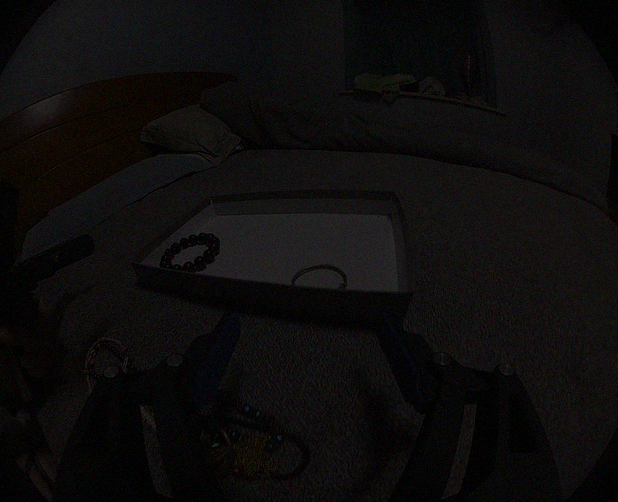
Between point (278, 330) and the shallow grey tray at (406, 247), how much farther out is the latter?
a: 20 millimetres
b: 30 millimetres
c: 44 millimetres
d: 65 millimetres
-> b
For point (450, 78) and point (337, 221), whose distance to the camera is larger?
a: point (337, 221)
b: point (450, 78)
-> b
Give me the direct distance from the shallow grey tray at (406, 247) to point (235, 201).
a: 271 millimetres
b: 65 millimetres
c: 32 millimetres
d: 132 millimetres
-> a
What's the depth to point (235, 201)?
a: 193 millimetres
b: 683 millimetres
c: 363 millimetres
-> c
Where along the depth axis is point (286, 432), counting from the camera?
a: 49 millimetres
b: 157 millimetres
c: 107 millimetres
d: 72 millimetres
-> c
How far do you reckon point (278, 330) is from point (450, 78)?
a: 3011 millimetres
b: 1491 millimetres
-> a
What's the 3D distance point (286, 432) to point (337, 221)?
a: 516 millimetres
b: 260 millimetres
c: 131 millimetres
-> b
